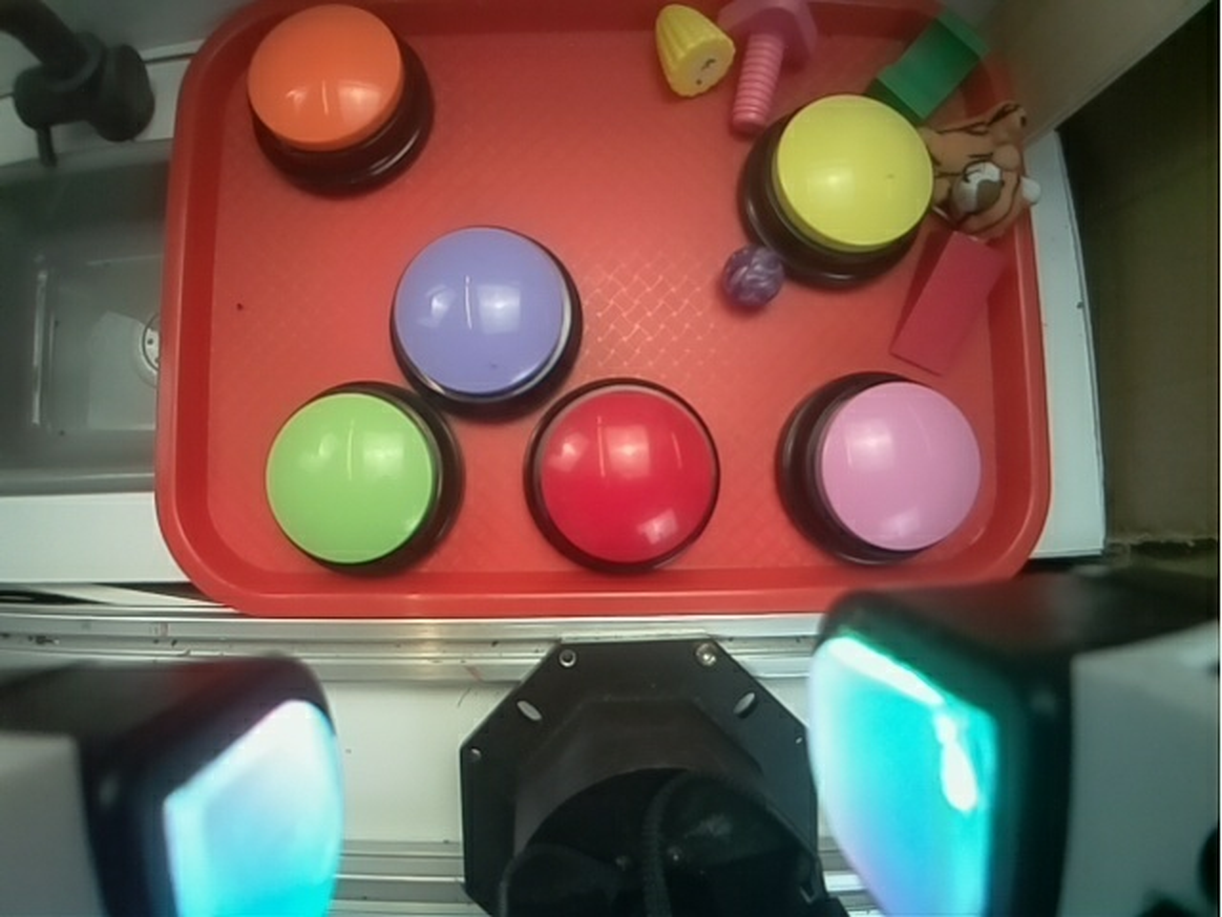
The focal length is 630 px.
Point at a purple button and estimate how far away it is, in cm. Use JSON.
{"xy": [487, 314], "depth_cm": 26.0}
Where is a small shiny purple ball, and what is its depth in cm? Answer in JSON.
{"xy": [751, 277], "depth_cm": 27.0}
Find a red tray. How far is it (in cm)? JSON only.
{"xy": [210, 251], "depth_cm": 29.3}
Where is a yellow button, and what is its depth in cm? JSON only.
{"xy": [852, 174], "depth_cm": 26.0}
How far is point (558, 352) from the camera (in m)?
0.269
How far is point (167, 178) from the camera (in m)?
0.297
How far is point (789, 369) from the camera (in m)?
0.294
